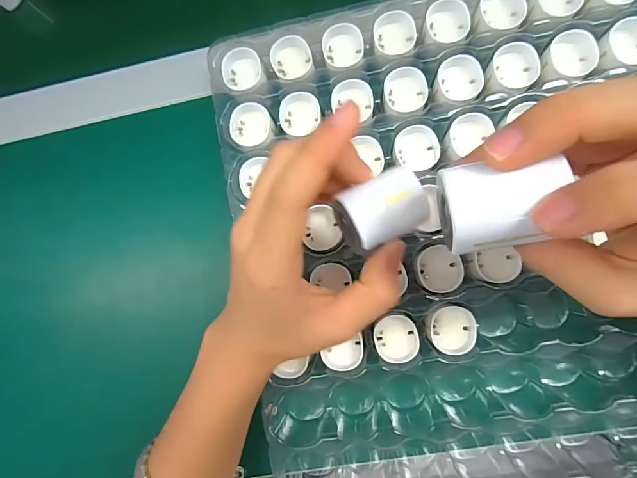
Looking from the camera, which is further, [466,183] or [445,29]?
[445,29]

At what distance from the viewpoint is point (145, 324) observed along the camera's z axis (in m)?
0.519

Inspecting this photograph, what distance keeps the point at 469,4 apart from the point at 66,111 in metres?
0.355

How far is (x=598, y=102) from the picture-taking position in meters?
0.104

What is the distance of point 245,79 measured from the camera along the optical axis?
0.292m

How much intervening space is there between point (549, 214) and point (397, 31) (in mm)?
214

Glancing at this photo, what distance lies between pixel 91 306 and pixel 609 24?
0.554 m

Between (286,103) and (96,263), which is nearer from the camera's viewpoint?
(286,103)

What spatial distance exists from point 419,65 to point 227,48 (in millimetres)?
133

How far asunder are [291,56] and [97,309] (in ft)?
1.256

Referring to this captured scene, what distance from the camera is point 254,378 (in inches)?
8.60

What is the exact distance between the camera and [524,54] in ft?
0.848

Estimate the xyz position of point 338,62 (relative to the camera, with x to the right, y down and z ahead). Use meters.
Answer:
(0.015, -0.127, 0.283)

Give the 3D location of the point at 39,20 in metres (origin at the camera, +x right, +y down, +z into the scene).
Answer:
(-0.276, -0.217, 0.393)

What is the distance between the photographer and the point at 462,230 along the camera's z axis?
0.128 meters

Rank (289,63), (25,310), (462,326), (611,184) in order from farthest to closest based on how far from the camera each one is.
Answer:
(25,310) → (289,63) → (462,326) → (611,184)

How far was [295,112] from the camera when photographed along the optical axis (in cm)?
28.3

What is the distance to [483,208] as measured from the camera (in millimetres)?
125

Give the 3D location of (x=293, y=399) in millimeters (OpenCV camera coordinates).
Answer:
(-19, 124, 299)

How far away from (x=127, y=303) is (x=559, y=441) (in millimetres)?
479

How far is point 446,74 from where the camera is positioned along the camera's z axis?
0.267 m

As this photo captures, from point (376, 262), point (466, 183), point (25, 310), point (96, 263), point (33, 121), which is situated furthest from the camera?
point (96, 263)

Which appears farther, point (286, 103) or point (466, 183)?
point (286, 103)
